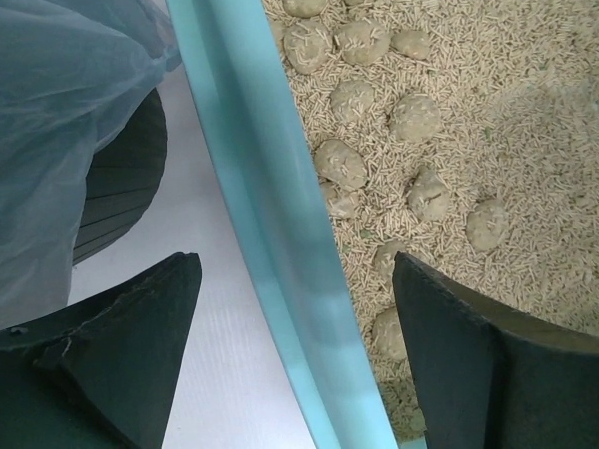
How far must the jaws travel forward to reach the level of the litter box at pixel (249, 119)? 38 mm.
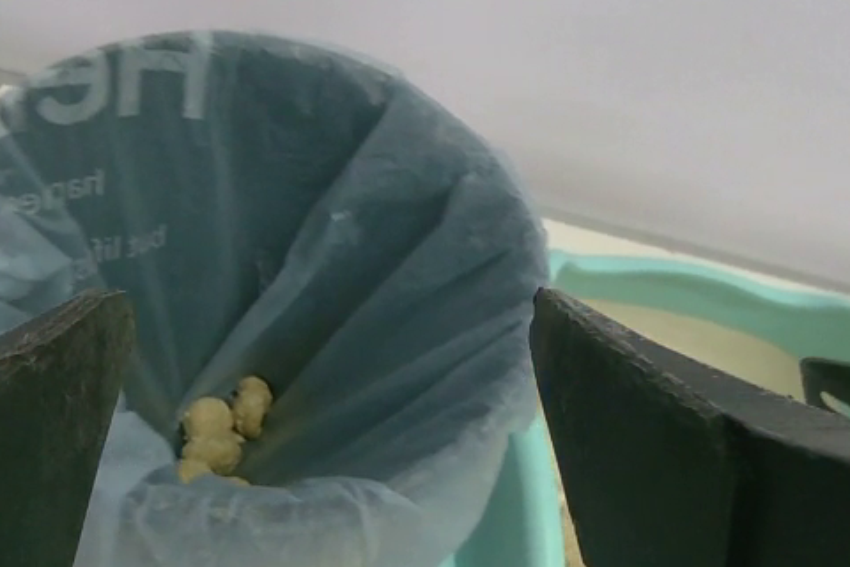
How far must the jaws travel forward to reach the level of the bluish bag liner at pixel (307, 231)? 162 mm.
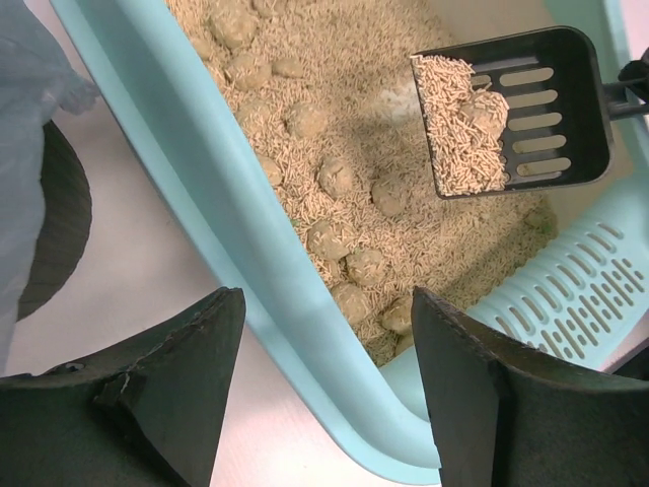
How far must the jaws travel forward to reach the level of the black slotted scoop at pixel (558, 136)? 136 mm.
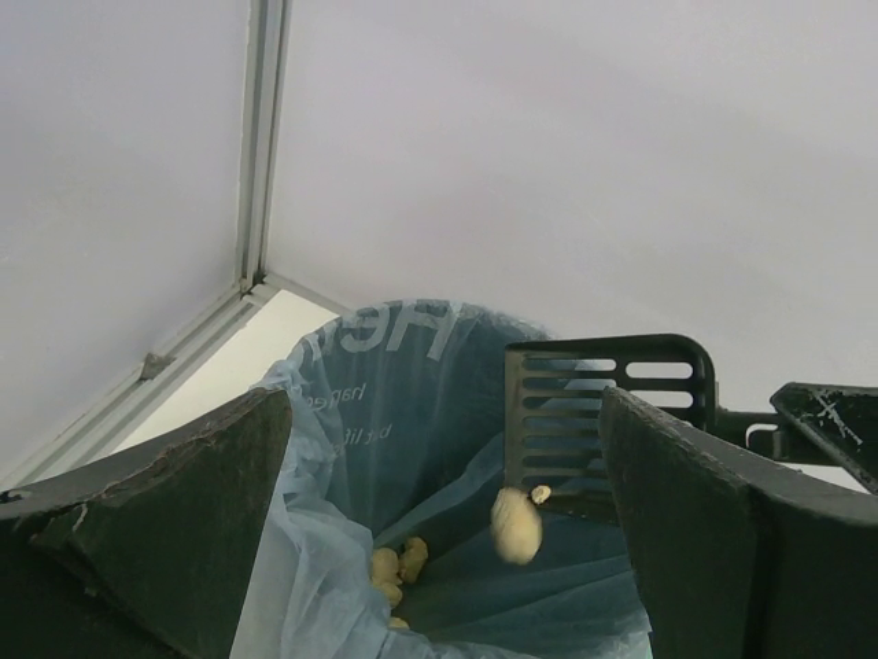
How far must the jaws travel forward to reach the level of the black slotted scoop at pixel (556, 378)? 93 mm.
